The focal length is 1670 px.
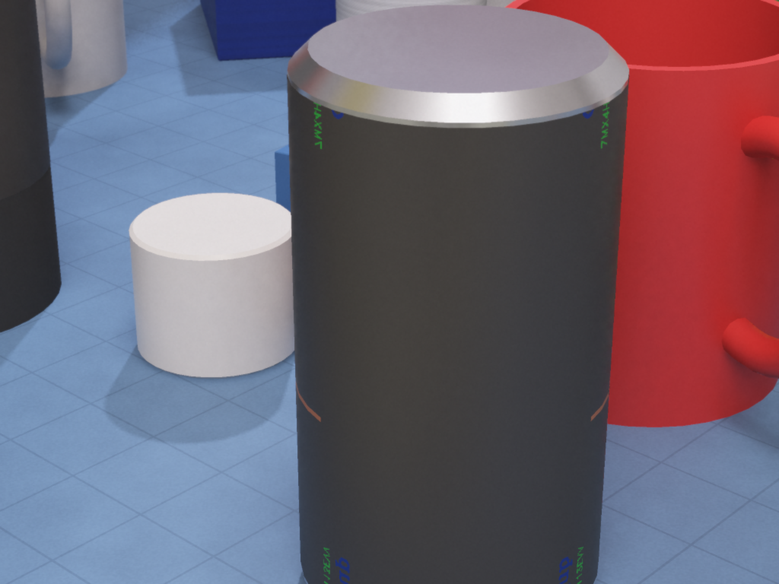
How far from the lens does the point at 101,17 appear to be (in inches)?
26.51

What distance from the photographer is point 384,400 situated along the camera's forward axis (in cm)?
32.1

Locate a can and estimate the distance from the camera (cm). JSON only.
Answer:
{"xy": [453, 293], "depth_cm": 30.8}

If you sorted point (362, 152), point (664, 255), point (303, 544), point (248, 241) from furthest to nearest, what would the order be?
point (248, 241), point (664, 255), point (303, 544), point (362, 152)

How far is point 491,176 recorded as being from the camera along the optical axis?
29.9 centimetres

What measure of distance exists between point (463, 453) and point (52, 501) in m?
0.125

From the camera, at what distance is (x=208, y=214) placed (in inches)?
18.34

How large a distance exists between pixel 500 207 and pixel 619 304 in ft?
0.410

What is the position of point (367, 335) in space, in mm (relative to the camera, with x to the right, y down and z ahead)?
(-4, 8, 317)

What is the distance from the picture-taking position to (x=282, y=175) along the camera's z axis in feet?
1.660

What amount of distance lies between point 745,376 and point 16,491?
0.188m

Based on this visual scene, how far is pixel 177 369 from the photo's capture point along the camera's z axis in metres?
0.456

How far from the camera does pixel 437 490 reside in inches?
12.86

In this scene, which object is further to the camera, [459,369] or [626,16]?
[626,16]

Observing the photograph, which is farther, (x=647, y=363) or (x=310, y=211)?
(x=647, y=363)

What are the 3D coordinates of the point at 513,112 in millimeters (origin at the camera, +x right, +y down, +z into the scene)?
(22, -32, 295)

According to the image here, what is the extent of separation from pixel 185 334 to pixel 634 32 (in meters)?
0.151

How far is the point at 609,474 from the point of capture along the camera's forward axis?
412 mm
